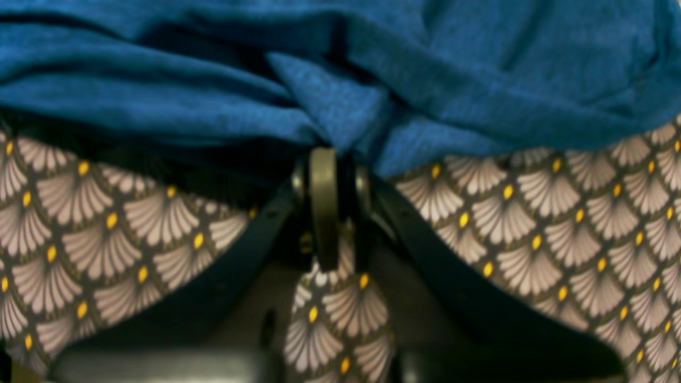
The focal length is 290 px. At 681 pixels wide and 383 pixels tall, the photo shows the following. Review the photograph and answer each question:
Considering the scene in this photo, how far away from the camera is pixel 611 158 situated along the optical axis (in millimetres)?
150

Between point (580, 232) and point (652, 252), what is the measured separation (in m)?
0.045

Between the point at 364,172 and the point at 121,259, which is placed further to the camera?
the point at 121,259

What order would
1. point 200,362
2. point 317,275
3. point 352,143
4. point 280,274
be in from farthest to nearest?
point 317,275, point 352,143, point 280,274, point 200,362

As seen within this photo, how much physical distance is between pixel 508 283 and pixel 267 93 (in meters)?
0.141

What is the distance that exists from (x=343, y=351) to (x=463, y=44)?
14.7cm

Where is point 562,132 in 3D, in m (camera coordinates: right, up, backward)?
(0.094, 0.025, -0.123)

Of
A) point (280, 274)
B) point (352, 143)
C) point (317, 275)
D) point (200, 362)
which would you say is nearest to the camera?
point (200, 362)

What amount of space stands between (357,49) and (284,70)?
0.097ft

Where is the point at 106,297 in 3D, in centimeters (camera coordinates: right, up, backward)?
(-10.3, -4.6, -12.6)

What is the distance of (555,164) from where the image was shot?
146 mm

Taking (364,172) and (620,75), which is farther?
(620,75)

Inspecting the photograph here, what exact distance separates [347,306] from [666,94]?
0.174 metres

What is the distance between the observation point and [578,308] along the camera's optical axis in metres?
0.145

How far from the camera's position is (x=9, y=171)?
126 mm

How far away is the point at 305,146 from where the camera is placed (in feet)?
0.376

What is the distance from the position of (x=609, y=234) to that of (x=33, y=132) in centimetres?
28.1

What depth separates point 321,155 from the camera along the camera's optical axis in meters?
0.099

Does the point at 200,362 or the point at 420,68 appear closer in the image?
the point at 200,362

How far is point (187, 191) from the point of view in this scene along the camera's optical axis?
0.429ft

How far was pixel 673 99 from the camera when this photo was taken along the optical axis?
0.420 ft

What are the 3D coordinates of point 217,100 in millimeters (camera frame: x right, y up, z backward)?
(-48, 36, -114)

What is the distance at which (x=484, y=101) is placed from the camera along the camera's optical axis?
0.387 ft
